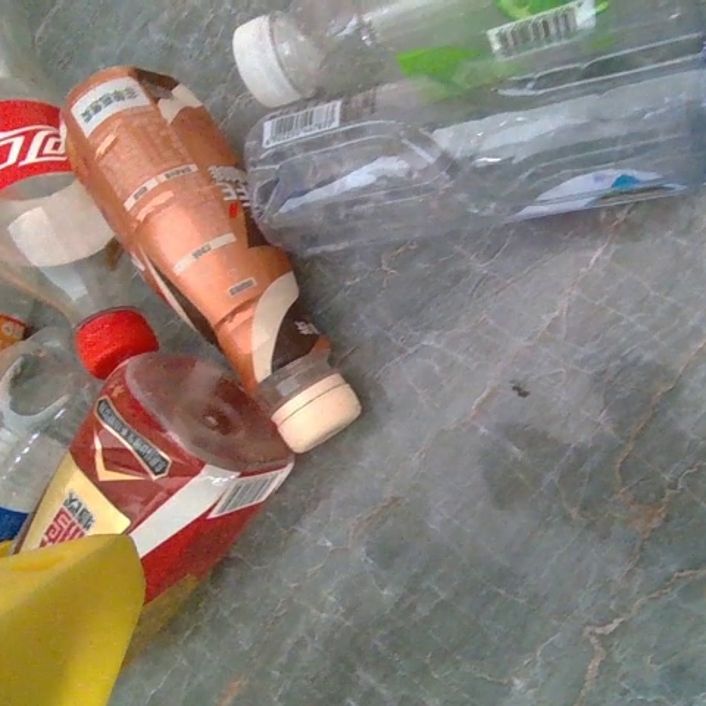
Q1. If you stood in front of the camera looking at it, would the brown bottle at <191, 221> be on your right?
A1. yes

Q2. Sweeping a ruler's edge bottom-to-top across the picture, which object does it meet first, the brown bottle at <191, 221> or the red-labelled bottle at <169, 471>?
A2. the red-labelled bottle

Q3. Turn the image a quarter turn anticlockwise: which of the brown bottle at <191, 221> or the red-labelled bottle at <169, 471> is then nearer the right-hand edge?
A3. the red-labelled bottle

